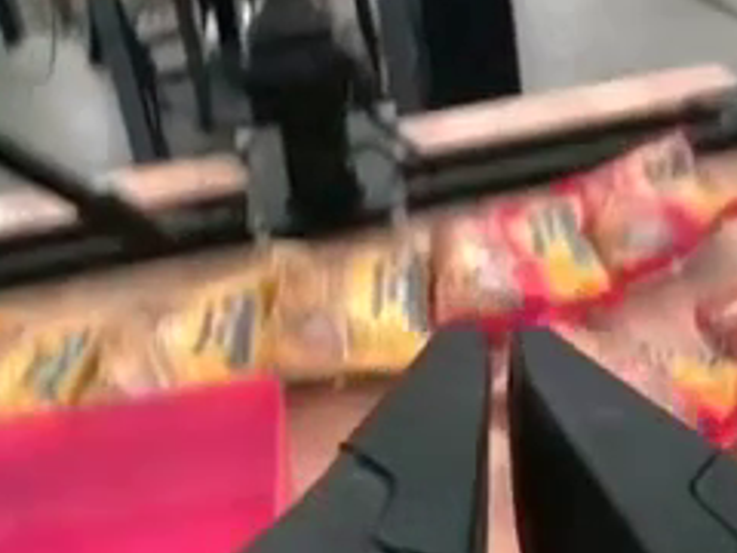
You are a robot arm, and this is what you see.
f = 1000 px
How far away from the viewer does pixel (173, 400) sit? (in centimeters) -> 53.2
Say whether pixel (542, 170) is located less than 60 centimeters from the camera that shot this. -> no
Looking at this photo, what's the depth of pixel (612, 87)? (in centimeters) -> 94.0
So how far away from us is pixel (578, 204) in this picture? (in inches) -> 27.3
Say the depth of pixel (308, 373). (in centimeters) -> 59.8
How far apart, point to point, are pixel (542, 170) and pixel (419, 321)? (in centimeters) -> 24.5
